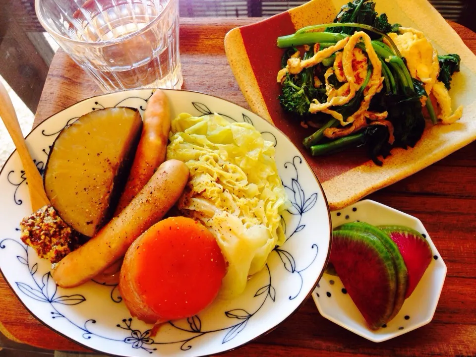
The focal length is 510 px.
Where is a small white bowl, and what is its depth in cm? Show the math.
Location: (411, 306)
Opposite edges: (381, 341), (383, 205)
Apparent size = √((383 − 381)² + (341 − 205)²) = 136 px
Actual size ≈ 9.0 cm
Distance from the camera = focal length × actual size ÷ apparent size = 510 × 9.0 ÷ 136 = 33.8 cm
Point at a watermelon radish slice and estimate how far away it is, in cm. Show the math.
Location: (366, 273)
Opposite edges: (347, 231), (386, 321)
Apparent size = √((386 − 347)² + (321 − 231)²) = 98 px
Actual size ≈ 6.4 cm
Distance from the camera = focal length × actual size ÷ apparent size = 510 × 6.4 ÷ 98 = 33.3 cm
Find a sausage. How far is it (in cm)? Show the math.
Location: (124, 226)
Opposite edges: (59, 285), (186, 167)
Apparent size = √((186 − 59)² + (285 − 167)²) = 173 px
Actual size ≈ 10.4 cm
Distance from the camera = focal length × actual size ÷ apparent size = 510 × 10.4 ÷ 173 = 30.7 cm
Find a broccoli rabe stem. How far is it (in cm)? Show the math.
Location: (304, 32)
Opposite edges: (278, 37), (392, 40)
Apparent size = √((392 − 278)² + (40 − 37)²) = 114 px
Actual size ≈ 10.1 cm
Distance from the camera = focal length × actual size ÷ apparent size = 510 × 10.1 ÷ 114 = 45.2 cm
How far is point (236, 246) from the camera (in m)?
0.300
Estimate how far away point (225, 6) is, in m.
0.578
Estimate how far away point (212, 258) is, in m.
0.298
